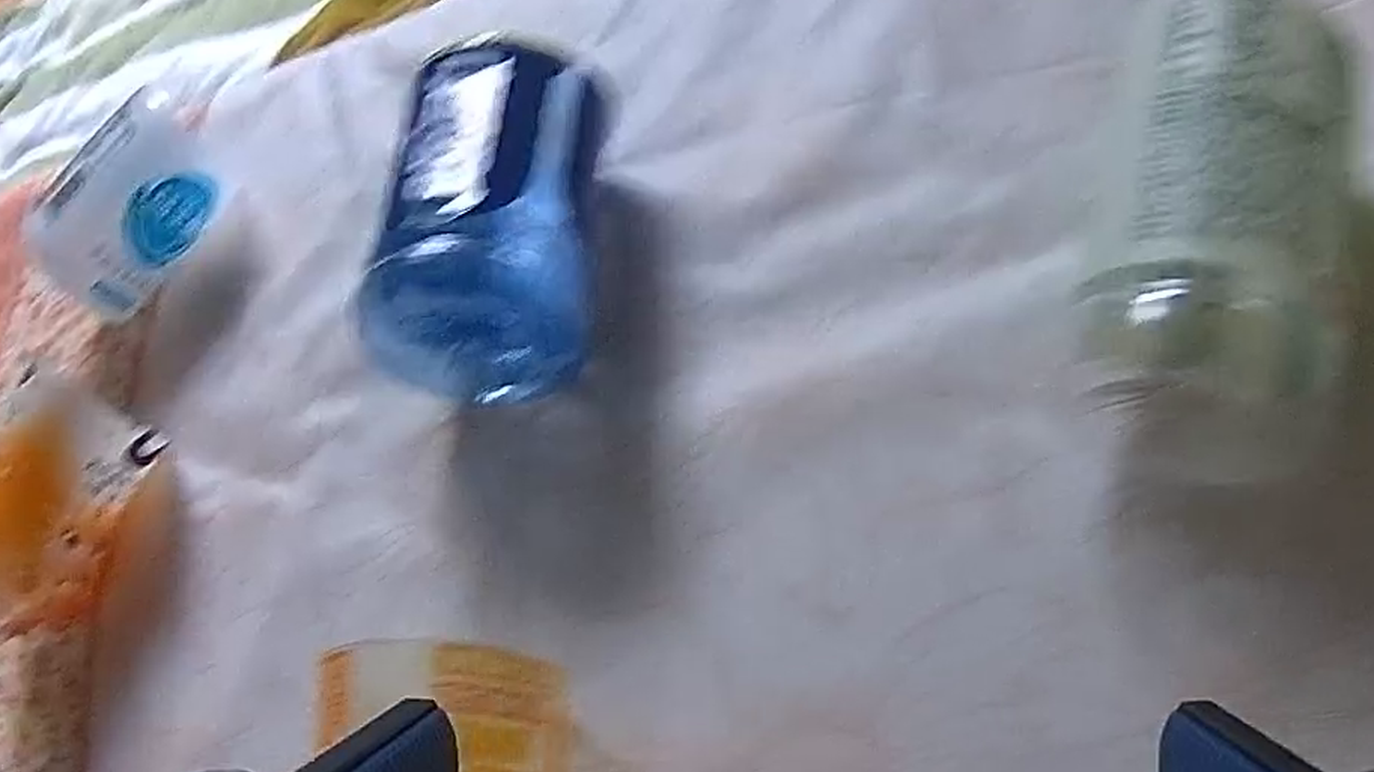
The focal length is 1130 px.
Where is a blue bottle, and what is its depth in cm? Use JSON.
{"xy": [479, 279], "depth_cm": 26.3}
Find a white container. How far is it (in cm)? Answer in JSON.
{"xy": [110, 230], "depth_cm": 33.5}
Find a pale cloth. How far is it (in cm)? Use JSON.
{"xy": [863, 604], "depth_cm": 25.9}
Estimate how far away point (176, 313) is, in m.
0.367
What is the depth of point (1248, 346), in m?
0.214
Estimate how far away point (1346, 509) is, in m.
0.234
